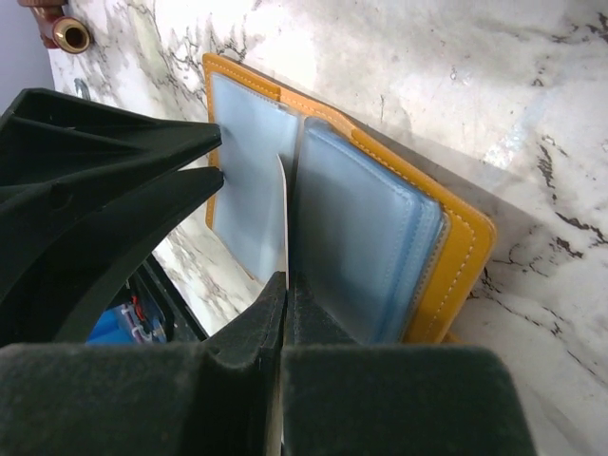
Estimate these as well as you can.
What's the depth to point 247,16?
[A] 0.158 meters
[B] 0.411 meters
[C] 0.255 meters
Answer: [A]
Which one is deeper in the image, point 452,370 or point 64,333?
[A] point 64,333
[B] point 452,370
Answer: [A]
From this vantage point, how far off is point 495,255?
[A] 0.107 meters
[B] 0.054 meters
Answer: [A]
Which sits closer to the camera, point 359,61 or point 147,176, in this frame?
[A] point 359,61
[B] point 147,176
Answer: [A]
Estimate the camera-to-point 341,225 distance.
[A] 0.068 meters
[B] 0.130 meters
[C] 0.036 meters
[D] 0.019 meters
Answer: [B]
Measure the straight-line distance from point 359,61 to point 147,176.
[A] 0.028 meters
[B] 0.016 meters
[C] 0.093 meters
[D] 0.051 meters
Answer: [C]
